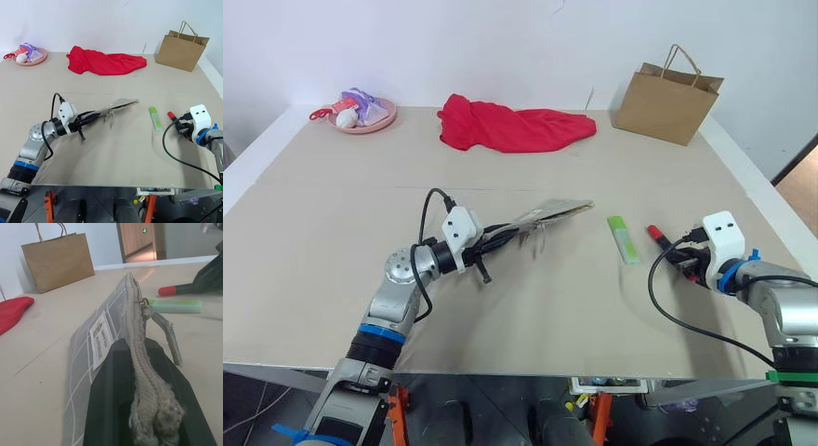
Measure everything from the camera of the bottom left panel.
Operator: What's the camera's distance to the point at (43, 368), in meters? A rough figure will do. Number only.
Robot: 0.24
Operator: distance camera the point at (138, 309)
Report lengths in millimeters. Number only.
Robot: 98
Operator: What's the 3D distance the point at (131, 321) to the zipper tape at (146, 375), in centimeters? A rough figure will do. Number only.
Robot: 3
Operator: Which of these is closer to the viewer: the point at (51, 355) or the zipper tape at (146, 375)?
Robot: zipper tape at (146, 375)
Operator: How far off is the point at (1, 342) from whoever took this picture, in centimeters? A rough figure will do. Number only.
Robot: 35
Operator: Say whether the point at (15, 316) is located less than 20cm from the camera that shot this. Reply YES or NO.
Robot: NO
